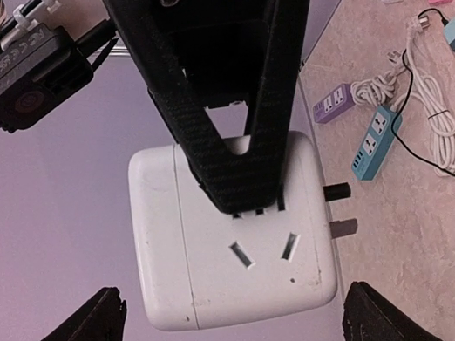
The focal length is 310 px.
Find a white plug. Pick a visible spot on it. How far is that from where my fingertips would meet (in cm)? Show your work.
Where the fingertips would meet: pixel (233, 302), depth ≈ 9.4 cm
White plug: pixel (217, 269), depth ≈ 8.1 cm
Forward = object depth - fingertip depth = 8.1 - 9.4 = -1.3 cm
Right of the fingertips ≈ -0.5 cm
Down from the fingertips ≈ -1.8 cm
Straight-line distance = sqrt(forward^2 + right^2 + down^2) = sqrt((-1.3)^2 + (-0.5)^2 + (-1.8)^2) = 2.3 cm
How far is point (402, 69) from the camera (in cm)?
50.1
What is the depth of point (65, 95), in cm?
12.6
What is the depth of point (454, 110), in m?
0.39
